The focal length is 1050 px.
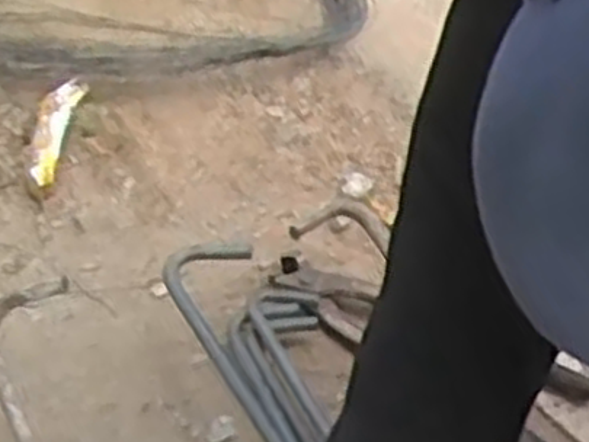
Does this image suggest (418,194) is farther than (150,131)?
No

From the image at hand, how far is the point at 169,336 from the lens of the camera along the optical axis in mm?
644

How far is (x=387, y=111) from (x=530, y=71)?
570mm

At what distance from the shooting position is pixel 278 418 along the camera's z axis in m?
0.587

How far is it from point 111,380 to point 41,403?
41 millimetres

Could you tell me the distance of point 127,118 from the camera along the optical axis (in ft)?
2.738

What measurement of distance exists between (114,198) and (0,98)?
13.4 centimetres

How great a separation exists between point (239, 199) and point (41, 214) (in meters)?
0.136

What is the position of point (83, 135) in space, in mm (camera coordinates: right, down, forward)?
(-158, -64, 802)

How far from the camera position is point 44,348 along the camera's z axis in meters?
0.647

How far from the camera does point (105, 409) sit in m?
0.616

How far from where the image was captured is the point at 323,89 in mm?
844

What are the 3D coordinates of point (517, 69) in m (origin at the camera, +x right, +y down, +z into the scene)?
(0.053, -0.036, 0.246)

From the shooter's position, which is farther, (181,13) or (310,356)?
(181,13)

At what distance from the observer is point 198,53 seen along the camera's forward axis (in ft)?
2.769

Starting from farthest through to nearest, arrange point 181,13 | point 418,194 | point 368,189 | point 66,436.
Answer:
1. point 181,13
2. point 368,189
3. point 66,436
4. point 418,194

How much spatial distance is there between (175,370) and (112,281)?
0.088m

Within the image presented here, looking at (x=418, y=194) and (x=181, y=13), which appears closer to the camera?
(x=418, y=194)

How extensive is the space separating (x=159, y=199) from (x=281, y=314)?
0.566 feet

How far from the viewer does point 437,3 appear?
0.876m

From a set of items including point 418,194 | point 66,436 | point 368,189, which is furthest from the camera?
point 368,189

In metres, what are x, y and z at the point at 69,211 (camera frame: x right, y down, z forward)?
(-0.156, -0.006, 0.741)

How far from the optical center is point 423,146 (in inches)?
14.51
